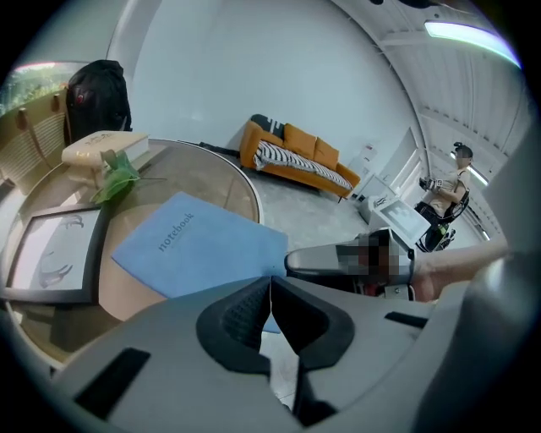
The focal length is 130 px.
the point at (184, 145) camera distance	39 cm
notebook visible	yes
